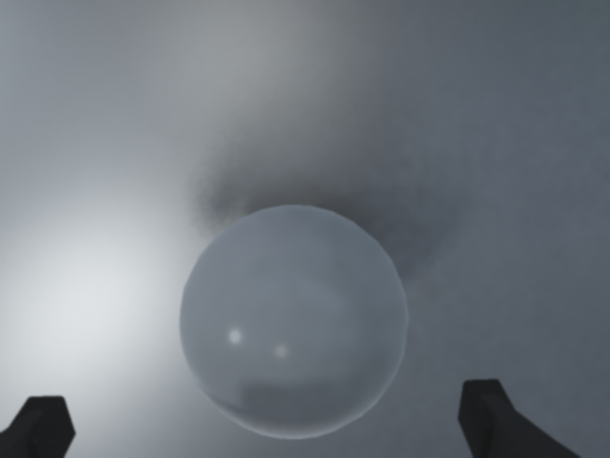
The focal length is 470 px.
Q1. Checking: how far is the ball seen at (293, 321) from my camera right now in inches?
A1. 4.3

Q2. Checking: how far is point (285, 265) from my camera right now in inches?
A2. 4.5

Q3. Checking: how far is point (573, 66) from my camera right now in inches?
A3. 5.7

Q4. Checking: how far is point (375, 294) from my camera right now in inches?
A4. 4.6

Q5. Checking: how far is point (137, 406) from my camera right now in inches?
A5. 7.8

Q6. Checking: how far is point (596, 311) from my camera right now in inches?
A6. 7.0

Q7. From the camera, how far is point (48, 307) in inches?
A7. 7.1

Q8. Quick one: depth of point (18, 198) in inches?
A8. 6.5

